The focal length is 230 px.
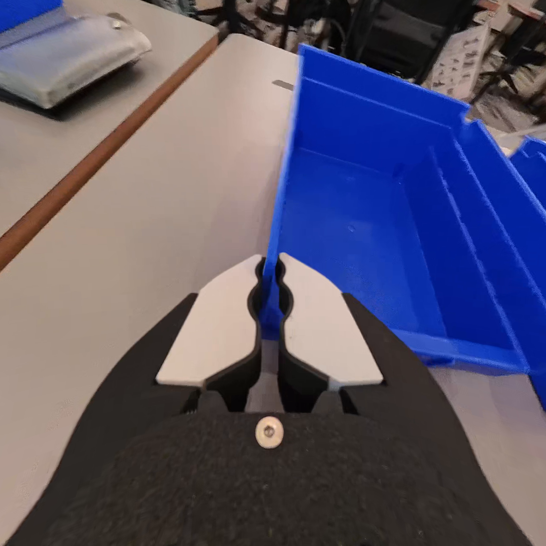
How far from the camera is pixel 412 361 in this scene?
0.07 metres

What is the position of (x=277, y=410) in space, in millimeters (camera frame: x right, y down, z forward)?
(3, 98, 164)

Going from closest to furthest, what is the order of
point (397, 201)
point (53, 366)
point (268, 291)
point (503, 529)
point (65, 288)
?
point (503, 529)
point (268, 291)
point (53, 366)
point (65, 288)
point (397, 201)

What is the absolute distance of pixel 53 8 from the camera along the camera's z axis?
1.273 feet

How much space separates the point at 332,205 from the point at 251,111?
0.687 feet

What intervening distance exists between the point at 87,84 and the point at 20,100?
73mm

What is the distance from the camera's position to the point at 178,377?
6.4 centimetres

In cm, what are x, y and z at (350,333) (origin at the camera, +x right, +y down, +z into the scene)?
(2.6, 2.0, 7.7)

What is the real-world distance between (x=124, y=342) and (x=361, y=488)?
0.17 meters

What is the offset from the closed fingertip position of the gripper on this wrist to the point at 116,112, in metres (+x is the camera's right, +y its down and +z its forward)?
(-0.199, -0.197, 0.151)

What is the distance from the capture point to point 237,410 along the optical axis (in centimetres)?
15.9

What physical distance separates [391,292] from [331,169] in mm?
189

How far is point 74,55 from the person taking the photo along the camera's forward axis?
28.2 cm

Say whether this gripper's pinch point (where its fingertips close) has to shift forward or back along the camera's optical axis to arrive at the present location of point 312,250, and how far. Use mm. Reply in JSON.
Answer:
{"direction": "forward", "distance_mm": 100}

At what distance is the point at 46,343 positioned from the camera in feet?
0.51

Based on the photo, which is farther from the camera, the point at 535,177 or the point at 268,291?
the point at 535,177

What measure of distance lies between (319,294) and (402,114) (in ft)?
1.00

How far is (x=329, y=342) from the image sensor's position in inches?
2.91

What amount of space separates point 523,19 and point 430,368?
5.08 meters

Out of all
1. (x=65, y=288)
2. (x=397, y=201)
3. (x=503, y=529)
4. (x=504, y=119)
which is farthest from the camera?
(x=504, y=119)

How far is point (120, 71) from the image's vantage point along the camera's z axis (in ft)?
1.12

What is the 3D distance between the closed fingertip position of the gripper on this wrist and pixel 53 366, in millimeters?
158

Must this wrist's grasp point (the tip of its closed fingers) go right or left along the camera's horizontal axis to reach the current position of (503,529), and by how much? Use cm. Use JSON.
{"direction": "right", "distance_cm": 4.2}

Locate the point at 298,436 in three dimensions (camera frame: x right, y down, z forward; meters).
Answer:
(0.005, 0.034, 0.048)

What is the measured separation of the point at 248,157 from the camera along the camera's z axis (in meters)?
0.30

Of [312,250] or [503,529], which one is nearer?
[503,529]
